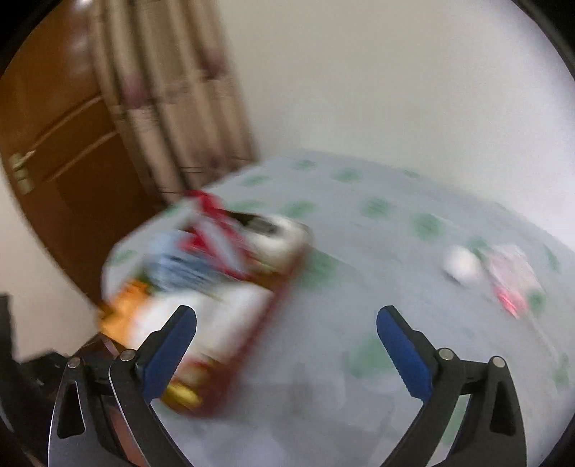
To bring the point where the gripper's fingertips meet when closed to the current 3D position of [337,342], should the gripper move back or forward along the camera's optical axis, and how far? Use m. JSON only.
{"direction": "forward", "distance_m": 0.057}

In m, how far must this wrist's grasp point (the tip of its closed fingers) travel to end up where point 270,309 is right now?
0.087

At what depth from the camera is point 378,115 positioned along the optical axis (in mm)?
388

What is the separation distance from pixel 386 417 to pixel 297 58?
0.677 m

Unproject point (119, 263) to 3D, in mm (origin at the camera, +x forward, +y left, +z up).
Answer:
(329, 316, -37)

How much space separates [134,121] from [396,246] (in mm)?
808

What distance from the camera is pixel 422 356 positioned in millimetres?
61

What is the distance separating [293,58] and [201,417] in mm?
699

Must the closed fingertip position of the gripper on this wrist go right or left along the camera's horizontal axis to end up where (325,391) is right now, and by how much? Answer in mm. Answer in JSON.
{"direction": "right", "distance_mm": 31}

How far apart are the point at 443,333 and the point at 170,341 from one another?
0.226 m

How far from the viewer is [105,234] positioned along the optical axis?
2.064 ft

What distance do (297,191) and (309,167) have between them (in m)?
0.116

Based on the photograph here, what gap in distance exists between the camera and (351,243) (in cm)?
28.2

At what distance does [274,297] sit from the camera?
0.696 feet

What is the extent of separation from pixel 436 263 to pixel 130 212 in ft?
2.959

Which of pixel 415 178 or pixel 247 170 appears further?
pixel 247 170

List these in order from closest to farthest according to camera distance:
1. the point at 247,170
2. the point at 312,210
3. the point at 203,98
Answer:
1. the point at 312,210
2. the point at 247,170
3. the point at 203,98

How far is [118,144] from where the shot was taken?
53.1 centimetres

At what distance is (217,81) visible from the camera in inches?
24.05

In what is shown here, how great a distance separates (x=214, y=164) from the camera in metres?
0.783

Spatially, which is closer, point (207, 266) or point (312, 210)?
point (207, 266)

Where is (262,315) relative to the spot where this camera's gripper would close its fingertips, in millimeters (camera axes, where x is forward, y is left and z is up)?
(69, 24, -30)

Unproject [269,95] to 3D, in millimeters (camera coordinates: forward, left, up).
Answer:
(571, 54, 459)

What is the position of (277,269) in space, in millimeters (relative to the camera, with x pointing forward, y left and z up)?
(220, 10, -26)

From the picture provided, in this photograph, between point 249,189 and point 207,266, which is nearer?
point 207,266

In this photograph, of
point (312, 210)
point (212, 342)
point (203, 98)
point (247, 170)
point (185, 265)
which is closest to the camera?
point (212, 342)

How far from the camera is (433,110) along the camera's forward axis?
11.38 inches
